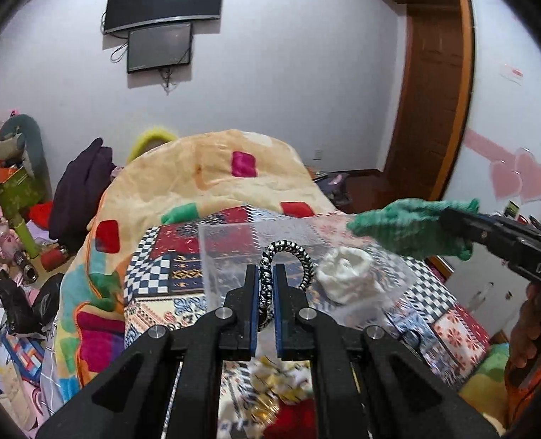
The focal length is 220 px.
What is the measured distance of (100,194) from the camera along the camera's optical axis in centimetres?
54.0

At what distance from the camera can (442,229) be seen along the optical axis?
0.12 m

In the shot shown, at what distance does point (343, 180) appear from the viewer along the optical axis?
1470 mm

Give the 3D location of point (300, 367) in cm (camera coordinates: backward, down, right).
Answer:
(-18.4, 15.1, 3.1)

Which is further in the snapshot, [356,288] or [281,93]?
[281,93]

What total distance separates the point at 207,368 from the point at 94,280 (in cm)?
50.5

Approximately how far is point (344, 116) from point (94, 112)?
6.328 feet

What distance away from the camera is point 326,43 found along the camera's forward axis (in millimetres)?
1208

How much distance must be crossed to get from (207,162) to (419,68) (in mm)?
2108

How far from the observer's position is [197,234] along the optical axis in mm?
387

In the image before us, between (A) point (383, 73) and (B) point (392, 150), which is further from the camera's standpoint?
(B) point (392, 150)

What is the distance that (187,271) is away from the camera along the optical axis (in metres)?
0.30

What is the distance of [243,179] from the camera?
0.64 meters

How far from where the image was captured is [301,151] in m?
1.72

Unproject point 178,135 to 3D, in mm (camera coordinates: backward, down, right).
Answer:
(-1274, -556, -608)

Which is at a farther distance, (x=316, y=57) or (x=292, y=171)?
(x=316, y=57)

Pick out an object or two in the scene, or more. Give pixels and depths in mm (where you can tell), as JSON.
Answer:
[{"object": "bed", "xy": [153, 281], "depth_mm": 272}, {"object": "clear plastic box", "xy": [231, 266]}, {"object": "fleece blanket", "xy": [210, 172], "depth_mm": 627}, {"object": "looped black-and-white braided cord", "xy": [287, 256]}, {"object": "patchwork quilt", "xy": [168, 270], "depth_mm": 300}]
